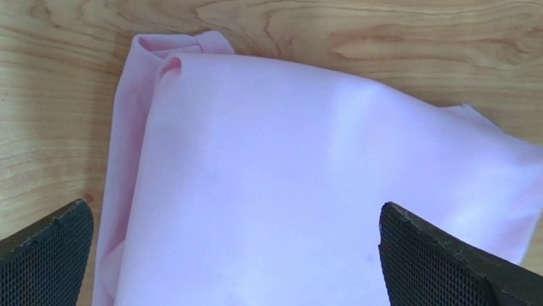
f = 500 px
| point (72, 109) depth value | 236 mm |
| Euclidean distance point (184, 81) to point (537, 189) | 219 mm |
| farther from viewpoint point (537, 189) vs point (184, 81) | point (537, 189) |
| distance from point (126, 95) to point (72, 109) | 29 mm |
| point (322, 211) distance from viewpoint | 258 mm |
